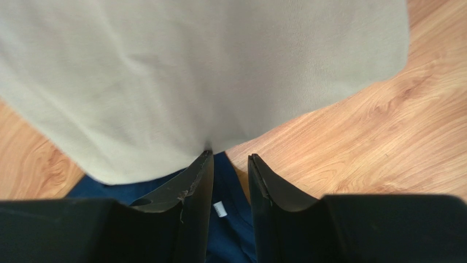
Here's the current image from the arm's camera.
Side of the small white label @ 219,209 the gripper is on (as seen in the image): right
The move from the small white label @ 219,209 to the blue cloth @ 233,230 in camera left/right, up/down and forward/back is 0.6 inches to the right, 1.1 inches down and 0.6 inches forward.
